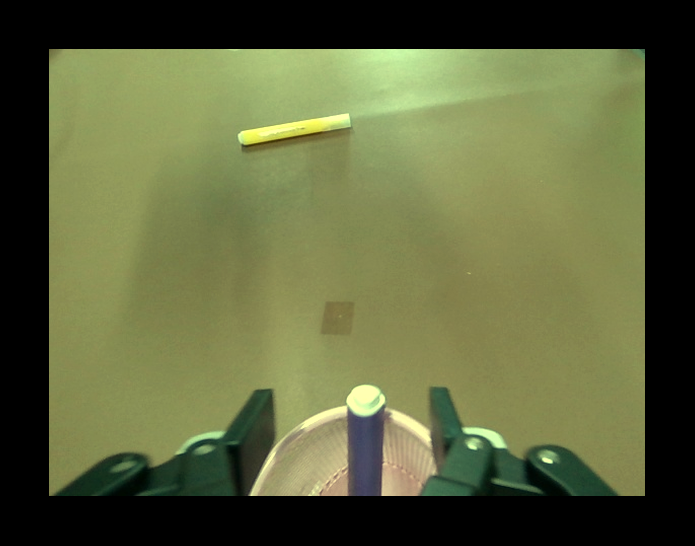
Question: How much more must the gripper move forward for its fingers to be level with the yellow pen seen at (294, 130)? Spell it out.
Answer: three hundred twenty-one millimetres

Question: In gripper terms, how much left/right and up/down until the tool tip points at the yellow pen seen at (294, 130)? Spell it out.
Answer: eighty-eight millimetres left, one hundred eighty-six millimetres up

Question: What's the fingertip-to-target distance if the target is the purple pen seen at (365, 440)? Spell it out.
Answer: sixteen millimetres

